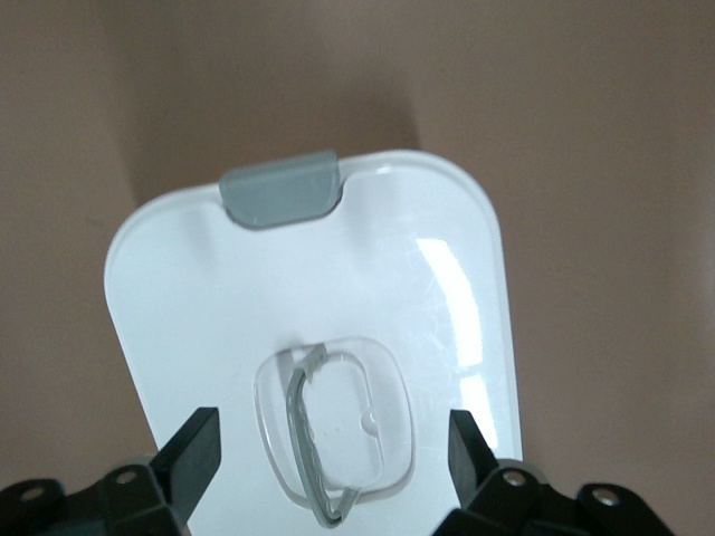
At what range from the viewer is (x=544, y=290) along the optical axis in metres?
0.422

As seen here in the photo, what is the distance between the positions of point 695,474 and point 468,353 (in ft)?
1.372

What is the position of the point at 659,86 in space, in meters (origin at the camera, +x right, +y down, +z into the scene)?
(0.262, -0.164, 0.377)

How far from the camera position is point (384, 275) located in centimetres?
25.8

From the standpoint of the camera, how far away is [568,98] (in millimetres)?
376

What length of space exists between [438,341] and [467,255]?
58 mm

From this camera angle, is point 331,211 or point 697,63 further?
point 697,63

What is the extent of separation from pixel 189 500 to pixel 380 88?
335mm

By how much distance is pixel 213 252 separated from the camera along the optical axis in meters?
0.247

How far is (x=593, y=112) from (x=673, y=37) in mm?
85

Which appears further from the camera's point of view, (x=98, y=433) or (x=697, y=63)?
(x=98, y=433)

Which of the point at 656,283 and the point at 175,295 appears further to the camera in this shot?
the point at 656,283

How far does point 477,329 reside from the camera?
27.1cm

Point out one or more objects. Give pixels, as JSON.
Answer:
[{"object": "handle", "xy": [302, 436]}]

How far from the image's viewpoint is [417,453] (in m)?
0.299

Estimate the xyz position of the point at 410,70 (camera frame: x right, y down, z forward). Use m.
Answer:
(0.042, -0.171, 0.365)

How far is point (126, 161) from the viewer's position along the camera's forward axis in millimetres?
373

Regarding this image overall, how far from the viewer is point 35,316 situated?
40.5cm
